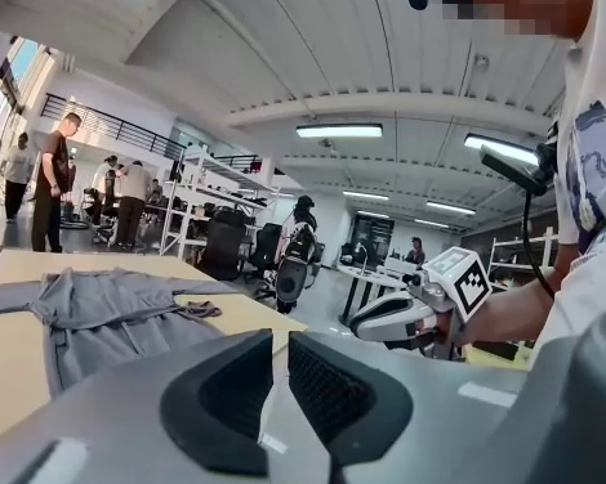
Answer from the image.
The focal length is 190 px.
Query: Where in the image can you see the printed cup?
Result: Not found.
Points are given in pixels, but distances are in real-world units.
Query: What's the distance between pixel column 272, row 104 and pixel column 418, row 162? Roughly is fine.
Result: 9 ft.
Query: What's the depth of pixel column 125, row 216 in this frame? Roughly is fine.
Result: 7 ft.
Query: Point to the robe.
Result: column 106, row 310
